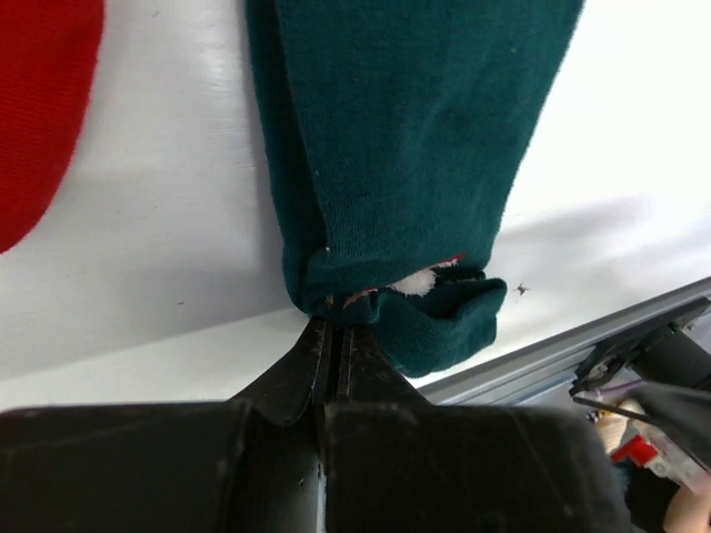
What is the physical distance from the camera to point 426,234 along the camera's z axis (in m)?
0.13

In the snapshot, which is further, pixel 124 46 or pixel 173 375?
pixel 173 375

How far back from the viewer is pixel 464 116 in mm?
123

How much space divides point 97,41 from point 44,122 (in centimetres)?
1.6

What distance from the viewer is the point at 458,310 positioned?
0.16 metres

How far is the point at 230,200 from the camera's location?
0.362 ft

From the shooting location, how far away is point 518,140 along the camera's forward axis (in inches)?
5.49

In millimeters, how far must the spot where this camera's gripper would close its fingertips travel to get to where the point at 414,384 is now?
122

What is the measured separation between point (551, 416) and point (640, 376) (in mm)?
523

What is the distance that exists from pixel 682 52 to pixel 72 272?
0.21 m

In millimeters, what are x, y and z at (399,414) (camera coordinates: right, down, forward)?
(3, 11, 33)

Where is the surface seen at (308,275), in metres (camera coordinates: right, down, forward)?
(-0.014, 0.001, 0.125)

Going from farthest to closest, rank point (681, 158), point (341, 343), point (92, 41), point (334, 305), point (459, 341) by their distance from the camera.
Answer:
point (681, 158), point (459, 341), point (334, 305), point (341, 343), point (92, 41)

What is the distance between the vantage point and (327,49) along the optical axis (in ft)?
0.30

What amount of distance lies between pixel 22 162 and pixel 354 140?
68 mm

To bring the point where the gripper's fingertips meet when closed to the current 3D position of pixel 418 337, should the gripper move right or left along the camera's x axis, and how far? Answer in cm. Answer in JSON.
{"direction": "right", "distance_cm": 2.6}

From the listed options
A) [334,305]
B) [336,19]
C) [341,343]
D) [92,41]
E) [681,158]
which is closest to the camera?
[92,41]

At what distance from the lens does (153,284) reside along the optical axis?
11.7cm

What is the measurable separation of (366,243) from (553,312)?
20.7 centimetres

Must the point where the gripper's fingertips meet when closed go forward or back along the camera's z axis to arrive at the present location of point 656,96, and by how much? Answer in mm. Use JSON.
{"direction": "forward", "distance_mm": 21}

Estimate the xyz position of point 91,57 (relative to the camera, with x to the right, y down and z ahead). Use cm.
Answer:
(-4.1, -3.4, 6.7)

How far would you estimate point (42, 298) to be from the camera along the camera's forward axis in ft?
0.34

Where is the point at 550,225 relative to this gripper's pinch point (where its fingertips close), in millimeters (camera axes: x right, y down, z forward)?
(95, -38, 52)

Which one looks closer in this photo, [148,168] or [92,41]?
[92,41]

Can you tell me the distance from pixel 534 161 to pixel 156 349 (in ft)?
0.48

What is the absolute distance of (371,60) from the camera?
0.10 m

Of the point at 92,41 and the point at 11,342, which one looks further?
the point at 11,342
